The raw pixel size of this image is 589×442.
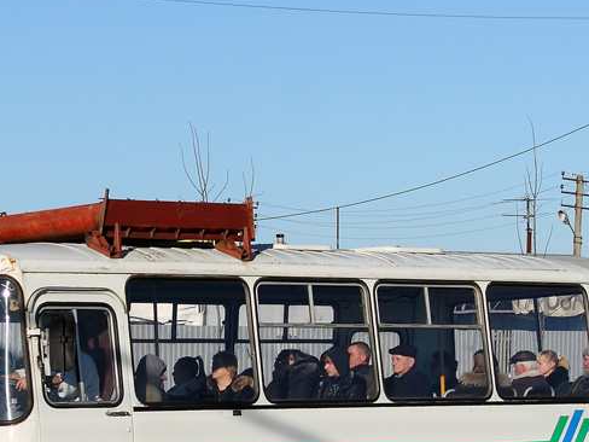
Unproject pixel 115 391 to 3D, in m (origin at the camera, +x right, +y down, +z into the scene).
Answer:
(-1.37, 1.31, 11.61)

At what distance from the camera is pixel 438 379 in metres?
13.6

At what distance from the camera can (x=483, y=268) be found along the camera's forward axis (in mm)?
14199

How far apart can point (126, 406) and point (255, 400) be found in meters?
1.26

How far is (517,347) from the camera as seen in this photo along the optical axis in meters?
14.1

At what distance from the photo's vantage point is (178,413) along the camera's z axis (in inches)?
468

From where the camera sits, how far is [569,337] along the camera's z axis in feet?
47.6

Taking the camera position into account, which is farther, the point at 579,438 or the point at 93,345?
the point at 579,438

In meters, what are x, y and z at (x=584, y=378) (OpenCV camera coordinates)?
(2.72, 1.48, 14.45)

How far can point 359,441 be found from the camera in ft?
42.2

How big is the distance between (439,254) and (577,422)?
201cm

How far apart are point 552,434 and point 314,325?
269 cm

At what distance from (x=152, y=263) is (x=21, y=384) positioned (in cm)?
164

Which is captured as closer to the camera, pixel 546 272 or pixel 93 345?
pixel 93 345

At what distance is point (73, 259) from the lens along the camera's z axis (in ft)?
38.3

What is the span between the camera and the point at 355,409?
13.0 meters

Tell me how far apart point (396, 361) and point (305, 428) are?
1.18m

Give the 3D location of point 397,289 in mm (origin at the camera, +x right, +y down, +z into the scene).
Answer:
(910, 605, 13546)

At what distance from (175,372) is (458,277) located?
10.3ft

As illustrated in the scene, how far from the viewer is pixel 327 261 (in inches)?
526
